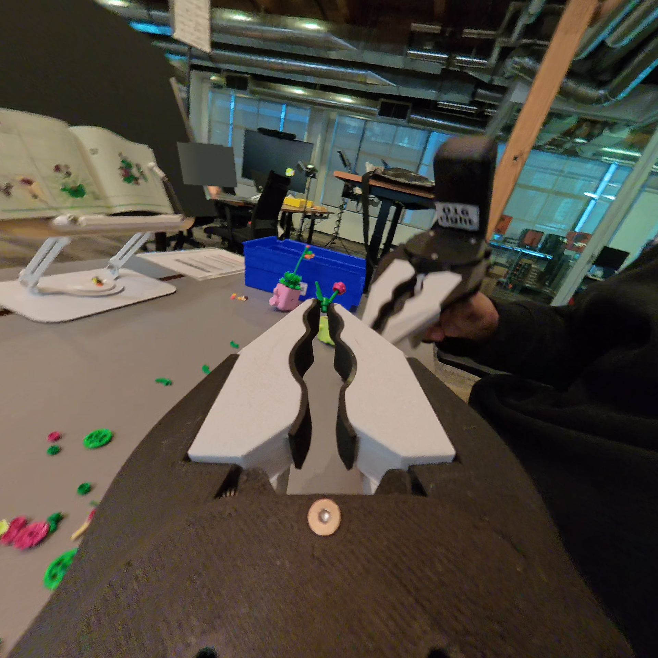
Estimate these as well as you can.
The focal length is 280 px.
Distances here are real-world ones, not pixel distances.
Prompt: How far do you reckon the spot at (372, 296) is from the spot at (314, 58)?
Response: 628.1 cm

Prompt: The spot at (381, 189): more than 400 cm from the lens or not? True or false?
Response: False.

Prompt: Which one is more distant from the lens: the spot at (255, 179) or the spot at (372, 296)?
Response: I think the spot at (255, 179).

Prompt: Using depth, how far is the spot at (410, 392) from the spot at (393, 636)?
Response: I'd say 5.2 cm.

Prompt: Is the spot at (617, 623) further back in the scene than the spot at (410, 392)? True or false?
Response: True.

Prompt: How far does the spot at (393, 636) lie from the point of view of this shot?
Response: That's 3.8 cm.

